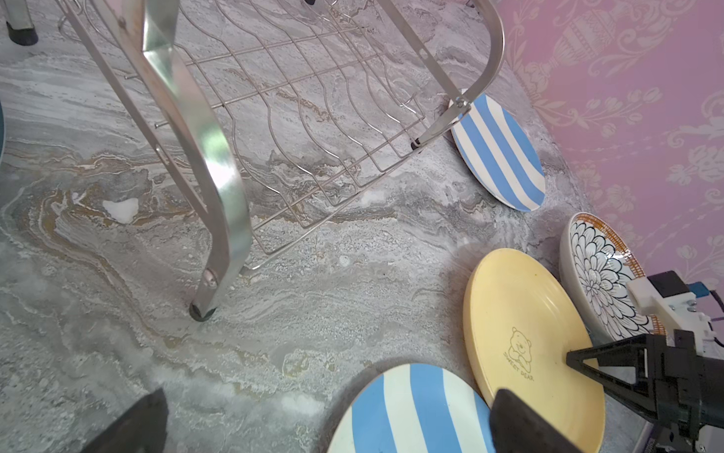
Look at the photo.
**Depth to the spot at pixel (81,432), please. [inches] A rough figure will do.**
7 in.

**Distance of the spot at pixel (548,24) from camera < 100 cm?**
Yep.

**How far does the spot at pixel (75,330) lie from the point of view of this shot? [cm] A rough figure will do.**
18 cm.

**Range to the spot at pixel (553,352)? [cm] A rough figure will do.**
42 cm.

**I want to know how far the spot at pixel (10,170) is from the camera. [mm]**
185 mm.

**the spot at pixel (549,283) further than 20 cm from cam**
Yep.

